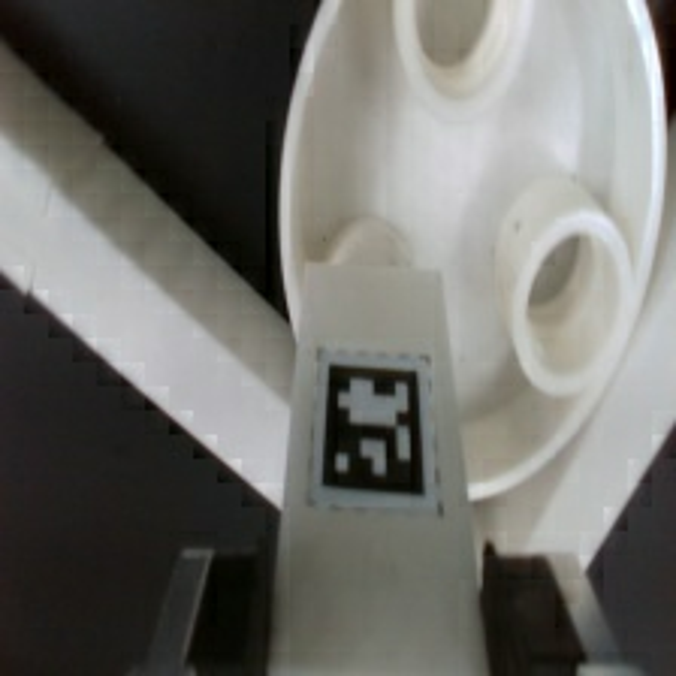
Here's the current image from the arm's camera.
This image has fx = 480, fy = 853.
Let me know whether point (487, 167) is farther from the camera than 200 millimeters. No
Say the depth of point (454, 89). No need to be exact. About 136 millimeters
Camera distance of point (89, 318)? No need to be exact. About 136 millimeters
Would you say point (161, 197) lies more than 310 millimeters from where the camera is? No
